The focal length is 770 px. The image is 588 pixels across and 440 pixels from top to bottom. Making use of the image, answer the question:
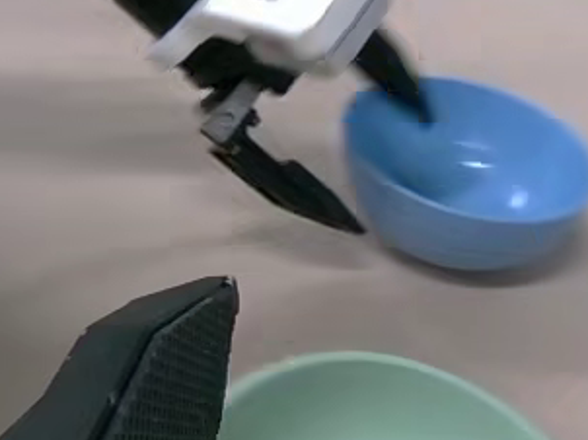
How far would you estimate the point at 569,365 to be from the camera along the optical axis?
329 mm

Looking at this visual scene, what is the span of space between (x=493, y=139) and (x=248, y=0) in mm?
198

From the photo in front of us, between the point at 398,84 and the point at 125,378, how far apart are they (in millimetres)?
303

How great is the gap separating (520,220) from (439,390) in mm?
104

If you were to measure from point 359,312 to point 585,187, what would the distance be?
128 mm

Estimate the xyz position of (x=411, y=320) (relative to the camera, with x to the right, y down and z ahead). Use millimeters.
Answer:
(53, 45, 339)

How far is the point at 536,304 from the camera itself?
357mm

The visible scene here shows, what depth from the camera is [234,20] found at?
0.864 ft

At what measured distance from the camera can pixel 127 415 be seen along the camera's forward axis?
7.0 centimetres

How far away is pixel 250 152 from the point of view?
322 mm

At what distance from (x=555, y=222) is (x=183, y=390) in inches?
11.02

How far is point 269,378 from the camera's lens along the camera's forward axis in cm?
24.2

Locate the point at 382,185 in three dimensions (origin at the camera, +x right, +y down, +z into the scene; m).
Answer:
(0.039, -0.015, 0.336)

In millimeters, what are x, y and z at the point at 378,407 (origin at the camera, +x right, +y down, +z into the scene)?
(29, 63, 256)

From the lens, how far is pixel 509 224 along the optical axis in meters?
0.325

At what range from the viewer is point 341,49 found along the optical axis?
25.9 centimetres

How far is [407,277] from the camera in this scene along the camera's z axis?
358 mm
